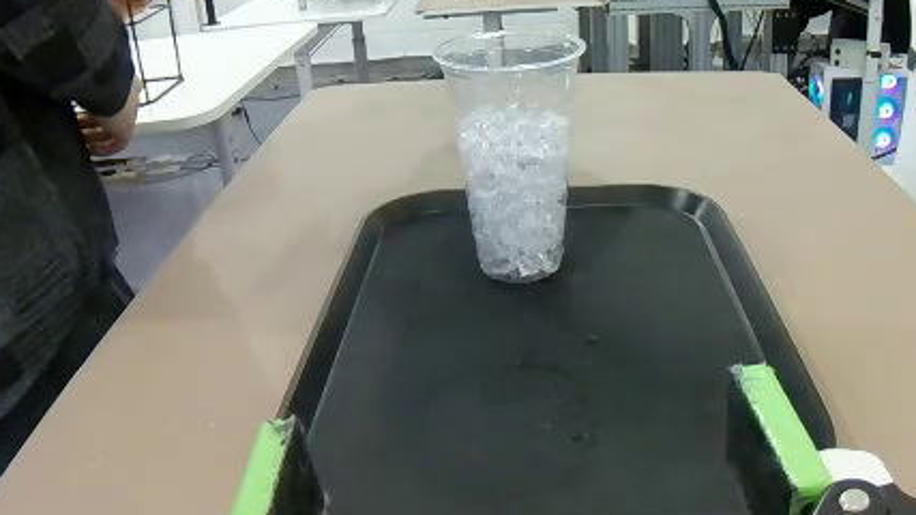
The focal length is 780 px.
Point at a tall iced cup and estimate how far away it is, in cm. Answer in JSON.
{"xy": [511, 78], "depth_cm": 42.4}
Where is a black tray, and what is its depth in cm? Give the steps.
Pixel: (468, 404)
Endpoints: (302, 368), (797, 354)
Size in pixels = √((797 - 302)² + (368 - 354)²) = 495 px
Real size ≈ 26.7 cm
Distance = focal length × real size / size in pixels = 780 × 26.7 / 495 = 42.1 cm
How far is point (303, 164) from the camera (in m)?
0.715
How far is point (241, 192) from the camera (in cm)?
66.3
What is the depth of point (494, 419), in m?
0.376
